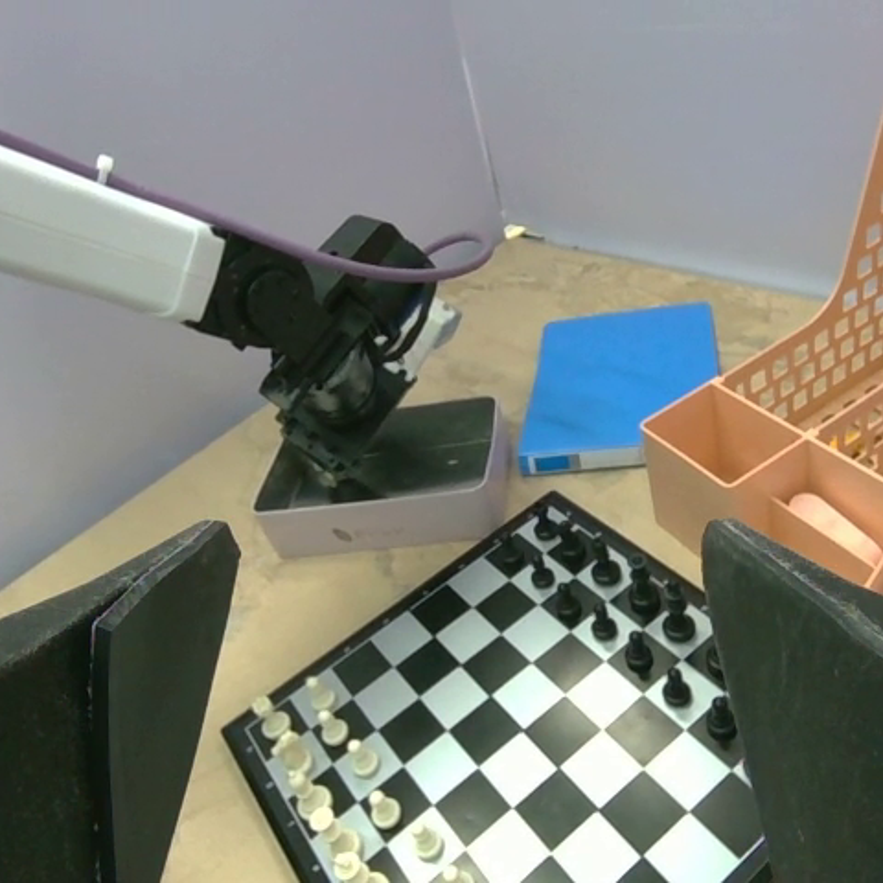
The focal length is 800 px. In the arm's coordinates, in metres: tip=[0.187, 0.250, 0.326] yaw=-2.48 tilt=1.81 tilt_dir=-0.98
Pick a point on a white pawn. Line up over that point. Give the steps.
White pawn: at (332, 727)
Going straight down, the gripper lands: below the picture
Offset right in the picture: about -0.162 m
Offset up in the picture: about 0.174 m
Picture right, in the arm's axes = (cos(yaw), sin(yaw)) = (cos(-2.48), sin(-2.48)) = (-0.789, -0.614)
Picture up, in the arm's axes = (-sin(yaw), cos(yaw)) = (0.614, -0.789)
Move = offset right * picture right + offset up * picture up = -0.162 * (-0.789, -0.614) + 0.174 * (0.614, -0.789) = (0.235, -0.038) m
Goal = tip + move = (0.187, 0.250) + (0.235, -0.038) = (0.422, 0.212) m
Length of the move = sqrt(0.235^2 + (-0.038)^2) = 0.238 m
Already lined up (within 0.02 m)? 0.238 >= 0.02, so no
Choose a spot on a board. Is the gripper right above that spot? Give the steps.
Board: at (576, 782)
Going straight down, the gripper lands: below the picture
Offset right in the picture: about -0.020 m
Offset up in the picture: about 0.122 m
Picture right, in the arm's axes = (cos(yaw), sin(yaw)) = (cos(-2.48), sin(-2.48)) = (-0.789, -0.614)
Picture up, in the arm's axes = (-sin(yaw), cos(yaw)) = (0.614, -0.789)
Move = offset right * picture right + offset up * picture up = -0.020 * (-0.789, -0.614) + 0.122 * (0.614, -0.789) = (0.091, -0.084) m
Goal = tip + move = (0.187, 0.250) + (0.091, -0.084) = (0.278, 0.166) m
Length of the move = sqrt(0.091^2 + (-0.084)^2) = 0.124 m
Lined up (within 0.02 m)? 0.124 >= 0.02, so no
